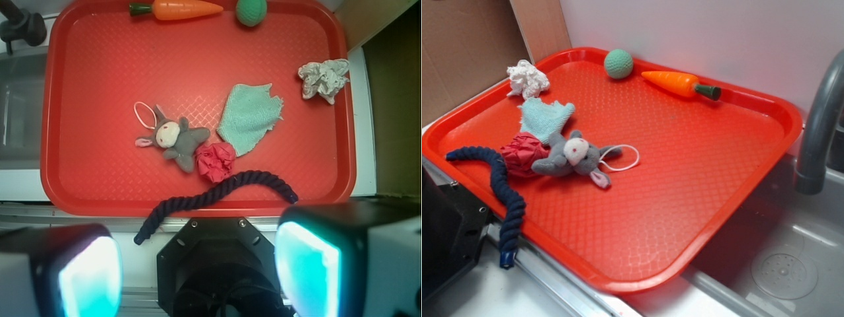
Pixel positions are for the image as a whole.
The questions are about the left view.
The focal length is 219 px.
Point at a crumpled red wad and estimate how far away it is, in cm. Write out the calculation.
Pixel: (214, 160)
Edges: (214, 142), (217, 182)
Size in pixels = √((217 − 214)² + (182 − 142)²) = 40 px
Real size ≈ 4.8 cm
Distance = focal length × real size / size in pixels = 219 × 4.8 / 40 = 26.3 cm
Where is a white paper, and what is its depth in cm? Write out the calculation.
Pixel: (324, 77)
Edges: (303, 81), (347, 81)
Size in pixels = 347 − 303 = 44 px
Real size ≈ 5.4 cm
Distance = focal length × real size / size in pixels = 219 × 5.4 / 44 = 26.9 cm
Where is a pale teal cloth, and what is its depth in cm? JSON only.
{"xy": [249, 117], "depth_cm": 27.1}
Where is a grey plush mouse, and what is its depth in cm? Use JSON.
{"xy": [174, 136], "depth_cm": 25.4}
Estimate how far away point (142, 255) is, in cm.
27.9
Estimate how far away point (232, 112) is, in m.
0.274
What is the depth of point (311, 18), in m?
0.306
